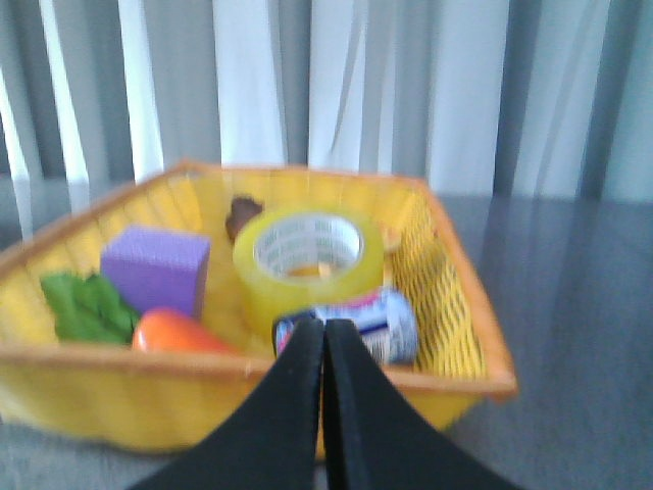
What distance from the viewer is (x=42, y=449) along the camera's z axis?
0.28m

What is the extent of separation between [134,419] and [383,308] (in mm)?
152

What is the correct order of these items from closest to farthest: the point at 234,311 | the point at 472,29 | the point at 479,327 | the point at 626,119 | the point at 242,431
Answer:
1. the point at 242,431
2. the point at 479,327
3. the point at 234,311
4. the point at 472,29
5. the point at 626,119

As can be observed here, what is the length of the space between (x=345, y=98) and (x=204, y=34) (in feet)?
0.75

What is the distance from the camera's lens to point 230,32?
27.89 inches

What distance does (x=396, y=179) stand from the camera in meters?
0.58

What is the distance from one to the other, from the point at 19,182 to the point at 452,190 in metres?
0.66

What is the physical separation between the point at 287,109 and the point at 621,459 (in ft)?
1.97

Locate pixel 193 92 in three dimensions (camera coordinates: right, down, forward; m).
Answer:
(-0.198, -0.214, 0.769)

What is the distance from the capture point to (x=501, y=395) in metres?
0.22

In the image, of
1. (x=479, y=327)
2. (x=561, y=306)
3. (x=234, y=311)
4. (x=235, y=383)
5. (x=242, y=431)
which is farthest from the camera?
(x=561, y=306)

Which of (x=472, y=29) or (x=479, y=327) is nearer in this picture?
(x=479, y=327)

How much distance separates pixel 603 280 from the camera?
49.0 cm

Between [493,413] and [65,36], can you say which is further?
[65,36]

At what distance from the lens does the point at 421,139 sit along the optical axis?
30.20 inches

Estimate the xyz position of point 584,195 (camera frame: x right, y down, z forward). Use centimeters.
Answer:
(39.6, -5.7, 76.8)

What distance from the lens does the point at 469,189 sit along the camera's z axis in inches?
29.98

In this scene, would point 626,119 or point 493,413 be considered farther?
point 626,119

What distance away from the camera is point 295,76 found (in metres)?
0.74

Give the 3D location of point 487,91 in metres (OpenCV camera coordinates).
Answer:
(0.229, -0.197, 0.704)

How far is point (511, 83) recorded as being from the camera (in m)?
0.71

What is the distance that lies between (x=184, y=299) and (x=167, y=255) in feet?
0.11

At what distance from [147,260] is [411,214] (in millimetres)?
294
